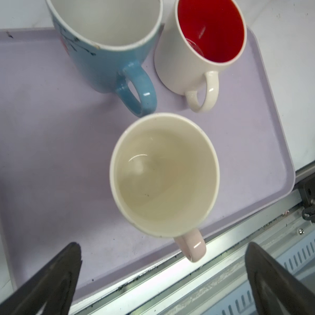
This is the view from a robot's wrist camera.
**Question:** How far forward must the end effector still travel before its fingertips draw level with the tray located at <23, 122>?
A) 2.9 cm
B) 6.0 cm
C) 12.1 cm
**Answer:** C) 12.1 cm

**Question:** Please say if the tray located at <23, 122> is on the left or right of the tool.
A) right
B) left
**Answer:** B) left

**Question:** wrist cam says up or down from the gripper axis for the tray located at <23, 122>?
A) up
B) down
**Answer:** A) up

